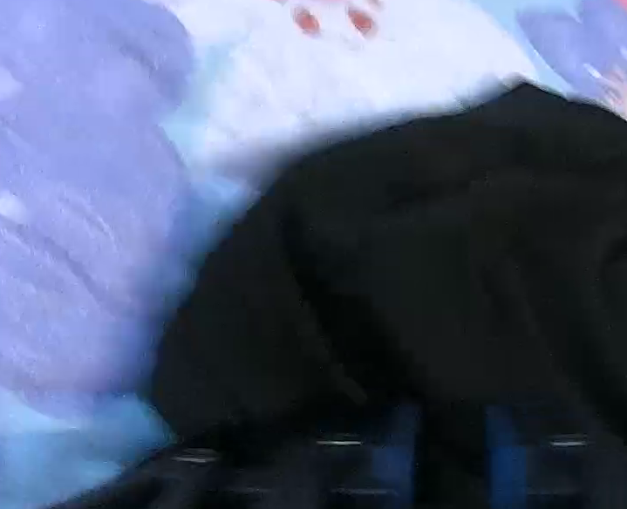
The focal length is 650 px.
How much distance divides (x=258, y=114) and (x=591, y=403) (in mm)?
119

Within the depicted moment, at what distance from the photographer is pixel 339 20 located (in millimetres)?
192

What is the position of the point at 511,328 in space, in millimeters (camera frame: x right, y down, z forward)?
(48, 18, 152)

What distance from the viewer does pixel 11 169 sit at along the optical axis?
132 mm

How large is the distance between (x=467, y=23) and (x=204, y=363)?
0.162 m

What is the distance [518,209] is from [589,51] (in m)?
0.136

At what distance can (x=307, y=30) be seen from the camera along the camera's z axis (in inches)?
7.26

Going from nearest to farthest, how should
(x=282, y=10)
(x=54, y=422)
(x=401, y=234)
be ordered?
(x=54, y=422)
(x=401, y=234)
(x=282, y=10)

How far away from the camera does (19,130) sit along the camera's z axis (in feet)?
0.446

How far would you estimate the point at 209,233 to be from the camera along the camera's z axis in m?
0.149

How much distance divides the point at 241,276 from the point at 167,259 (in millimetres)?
20

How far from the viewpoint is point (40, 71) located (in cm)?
14.3

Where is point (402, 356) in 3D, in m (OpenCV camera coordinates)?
(0.018, 0.021, 0.136)

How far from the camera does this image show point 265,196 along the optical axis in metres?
0.144

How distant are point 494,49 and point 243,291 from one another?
14.8 cm

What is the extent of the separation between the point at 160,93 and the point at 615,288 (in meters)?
0.146

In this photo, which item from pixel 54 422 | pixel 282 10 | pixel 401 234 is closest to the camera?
pixel 54 422

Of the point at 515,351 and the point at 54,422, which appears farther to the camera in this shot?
the point at 515,351

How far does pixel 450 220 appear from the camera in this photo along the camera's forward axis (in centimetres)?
15.4

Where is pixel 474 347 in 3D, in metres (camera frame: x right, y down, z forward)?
(0.037, 0.021, 0.145)

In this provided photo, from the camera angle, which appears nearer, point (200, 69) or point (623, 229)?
point (200, 69)

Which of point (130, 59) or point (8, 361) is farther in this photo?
point (130, 59)

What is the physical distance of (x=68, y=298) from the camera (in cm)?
12.8
